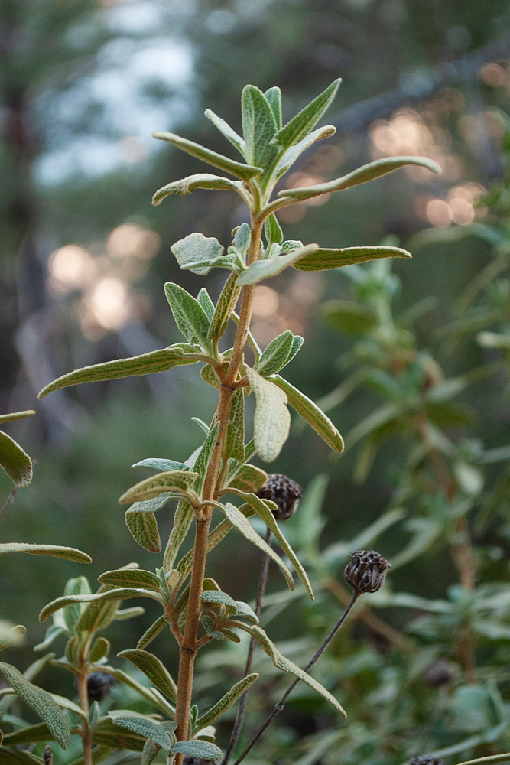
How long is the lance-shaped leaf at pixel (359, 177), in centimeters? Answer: 4.3 cm
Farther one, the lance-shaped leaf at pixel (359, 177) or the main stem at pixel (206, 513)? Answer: The main stem
